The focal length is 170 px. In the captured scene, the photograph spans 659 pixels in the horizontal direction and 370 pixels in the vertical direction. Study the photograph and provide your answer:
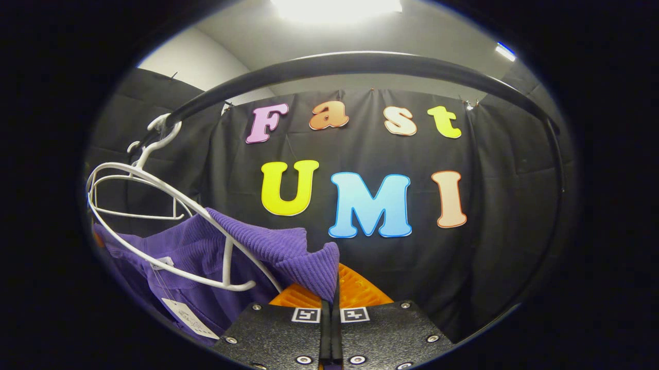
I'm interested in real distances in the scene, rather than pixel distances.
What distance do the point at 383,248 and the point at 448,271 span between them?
1.236ft

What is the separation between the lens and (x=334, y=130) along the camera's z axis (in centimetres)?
78.8

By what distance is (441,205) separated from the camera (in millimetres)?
578

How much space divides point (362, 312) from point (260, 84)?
175 mm

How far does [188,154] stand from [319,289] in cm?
111.8

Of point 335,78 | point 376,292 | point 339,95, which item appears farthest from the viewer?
point 335,78

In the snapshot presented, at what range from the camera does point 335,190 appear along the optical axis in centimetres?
68.7

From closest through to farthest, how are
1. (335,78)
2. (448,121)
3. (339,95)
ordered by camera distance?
(448,121) → (339,95) → (335,78)

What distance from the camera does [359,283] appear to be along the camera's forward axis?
0.096 meters

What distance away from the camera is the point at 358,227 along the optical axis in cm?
62.4

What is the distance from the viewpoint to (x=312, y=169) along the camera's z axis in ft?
2.425

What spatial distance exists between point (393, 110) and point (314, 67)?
34.55 inches

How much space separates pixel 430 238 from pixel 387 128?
24.56 inches

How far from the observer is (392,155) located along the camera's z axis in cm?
68.3

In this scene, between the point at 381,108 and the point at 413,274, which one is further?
the point at 381,108

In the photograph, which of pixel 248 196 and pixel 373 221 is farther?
pixel 248 196

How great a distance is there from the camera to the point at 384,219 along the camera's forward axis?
24.00 inches

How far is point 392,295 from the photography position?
0.526 m

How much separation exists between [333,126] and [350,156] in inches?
9.21

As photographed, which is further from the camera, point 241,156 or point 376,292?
point 241,156

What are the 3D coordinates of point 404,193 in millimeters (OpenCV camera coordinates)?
(326, 15, 622)

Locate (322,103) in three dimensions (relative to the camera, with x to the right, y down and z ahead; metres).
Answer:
(-0.023, -0.605, 0.871)

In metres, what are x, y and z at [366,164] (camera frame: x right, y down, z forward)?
(0.179, -0.131, 0.695)
